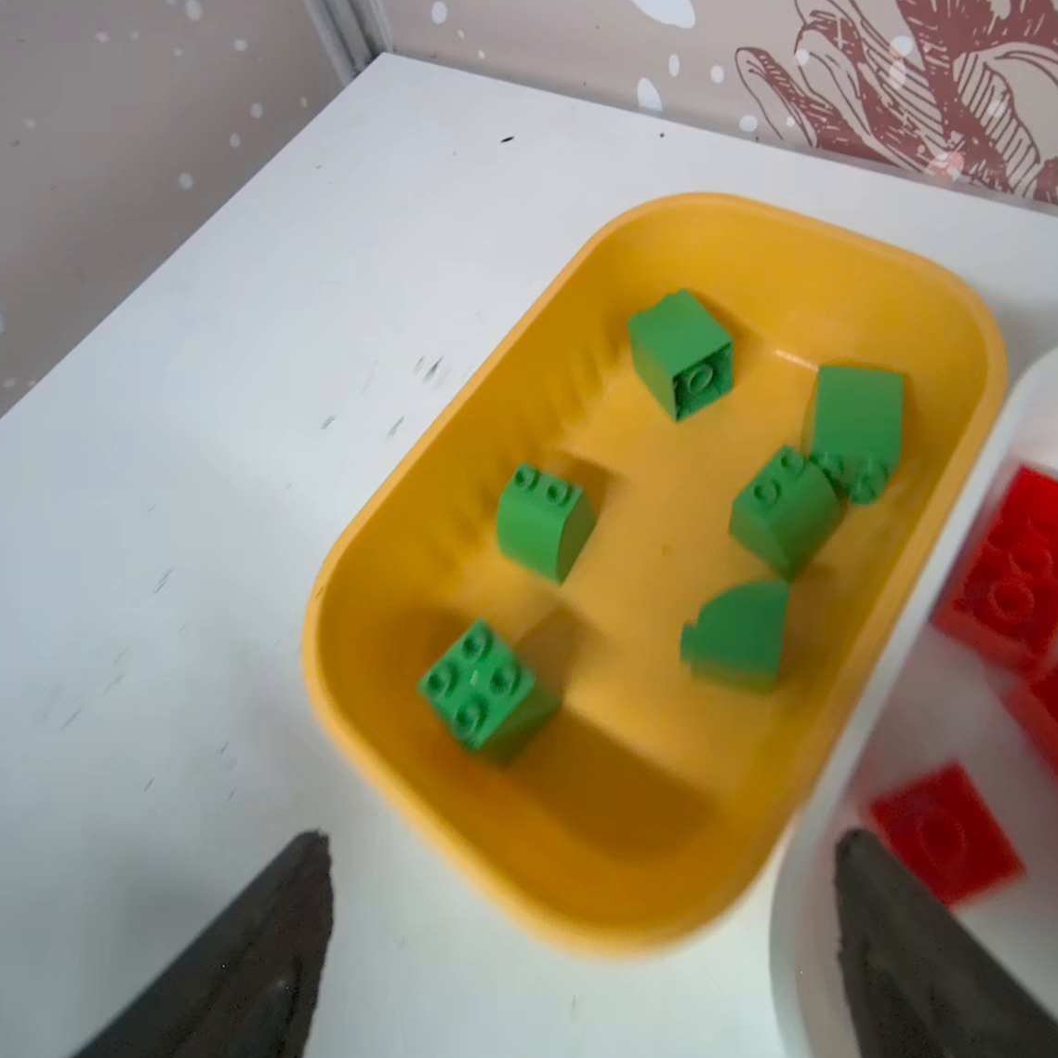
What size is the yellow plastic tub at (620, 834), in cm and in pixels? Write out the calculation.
Real span ≈ 24.3 cm
Edge pixels: (454, 859), (838, 229)
Span in the image = √((838 - 454)² + (859 - 229)²) = 738 px
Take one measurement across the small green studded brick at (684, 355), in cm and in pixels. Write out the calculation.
Real span ≈ 4.9 cm
Edge pixels: (654, 305), (712, 402)
Span in the image = √((712 - 654)² + (402 - 305)²) = 113 px
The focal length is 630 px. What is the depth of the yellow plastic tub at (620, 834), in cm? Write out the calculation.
Distance from the camera = focal length · real span / span in the image = 630 · 24.3 / 738 = 20.7 cm
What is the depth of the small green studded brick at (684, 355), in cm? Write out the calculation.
Distance from the camera = focal length · real span / span in the image = 630 · 4.9 / 113 = 27.3 cm
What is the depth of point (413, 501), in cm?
23.5
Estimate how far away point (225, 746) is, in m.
0.26
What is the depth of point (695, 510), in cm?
27.1
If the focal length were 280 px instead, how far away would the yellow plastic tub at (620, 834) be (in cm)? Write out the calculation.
Distance from the camera = focal length · real span / span in the image = 280 · 24.3 / 738 = 9.2 cm
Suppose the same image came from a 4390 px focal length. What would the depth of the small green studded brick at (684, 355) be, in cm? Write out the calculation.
Distance from the camera = focal length · real span / span in the image = 4390 · 4.9 / 113 = 190.4 cm
